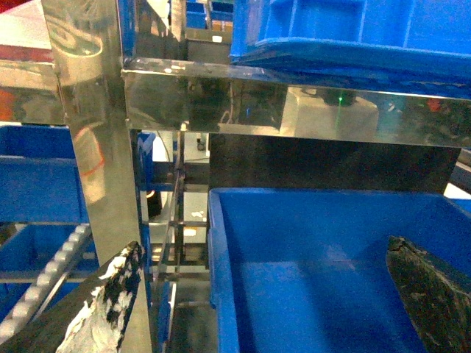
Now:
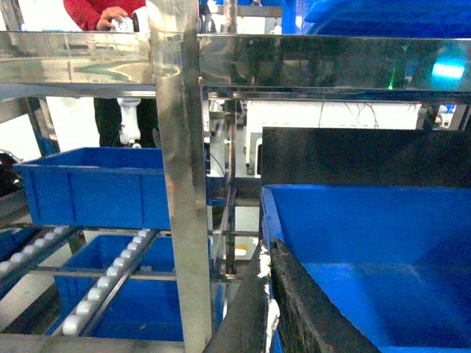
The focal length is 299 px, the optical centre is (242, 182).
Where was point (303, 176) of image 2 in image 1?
[252, 179]
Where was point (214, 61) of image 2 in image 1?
[144, 100]
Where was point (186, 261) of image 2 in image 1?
hidden
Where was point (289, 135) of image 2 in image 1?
[238, 137]
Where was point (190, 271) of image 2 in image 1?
hidden
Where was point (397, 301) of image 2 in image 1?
[335, 299]
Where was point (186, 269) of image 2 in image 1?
hidden
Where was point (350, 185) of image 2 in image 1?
[298, 188]
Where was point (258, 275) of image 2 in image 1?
on the gripper
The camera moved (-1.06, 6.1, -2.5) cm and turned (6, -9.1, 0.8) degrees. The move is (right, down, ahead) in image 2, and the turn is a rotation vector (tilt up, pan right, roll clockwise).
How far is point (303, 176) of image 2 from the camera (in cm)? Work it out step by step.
In image 1: (252, 179)
Lens distortion: small
With the camera's turn undone = (252, 179) rotated by (-6, 9.1, -0.8) degrees = (301, 210)
Disparity in y = 210 - 176 = 34 px
Pixels from centre = 210 - 182 = 28 px
Depth = (focal length · move down - pixels from centre · move ahead) / disparity = (299 · 6.1 - 28 · (-2.5)) / 34 = (1823.9 - (-70)) / 34 = 1893.9 / 34 = 55.7 cm
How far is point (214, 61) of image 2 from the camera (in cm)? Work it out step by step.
In image 1: (144, 100)
Lens distortion: small
With the camera's turn undone = (144, 100) rotated by (-6, 9.1, -0.8) degrees = (195, 136)
Disparity in y = 136 - 61 = 75 px
Pixels from centre = 136 - 182 = -46 px
Depth = (focal length · move down - pixels from centre · move ahead) / disparity = (299 · 6.1 - (-46) · (-2.5)) / 75 = (1823.9 - 115) / 75 = 1708.9 / 75 = 22.8 cm
